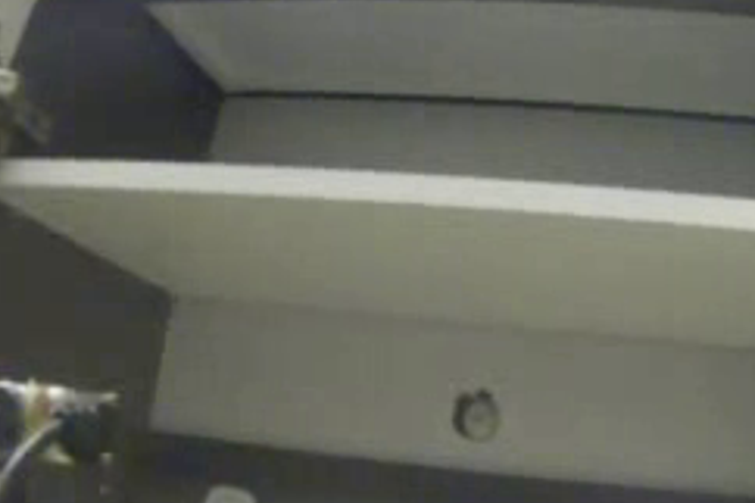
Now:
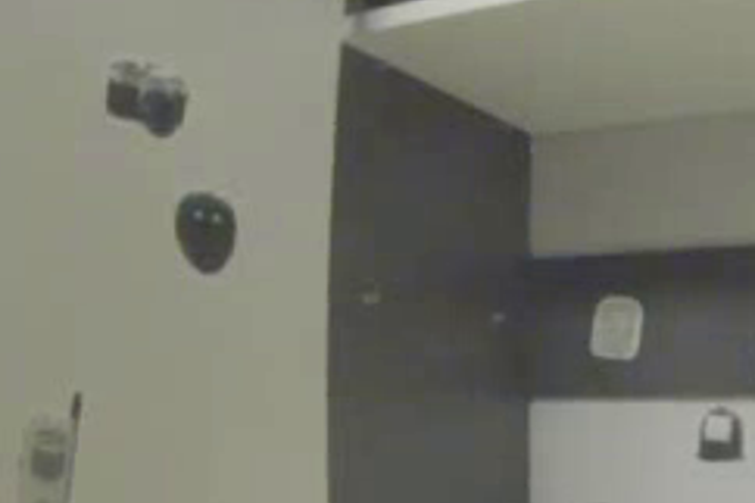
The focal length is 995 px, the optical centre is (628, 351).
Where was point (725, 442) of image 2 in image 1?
out of view
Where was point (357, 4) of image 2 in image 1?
out of view
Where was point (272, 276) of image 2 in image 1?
out of view
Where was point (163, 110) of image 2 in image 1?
out of view
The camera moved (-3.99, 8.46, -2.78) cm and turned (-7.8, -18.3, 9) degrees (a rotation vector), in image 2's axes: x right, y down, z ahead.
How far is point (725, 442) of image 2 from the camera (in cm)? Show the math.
Match in image 1: out of view, so can't triangulate
Depth ~ 72.0 cm
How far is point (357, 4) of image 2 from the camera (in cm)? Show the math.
Match in image 1: out of view, so can't triangulate
Depth ~ 53.9 cm
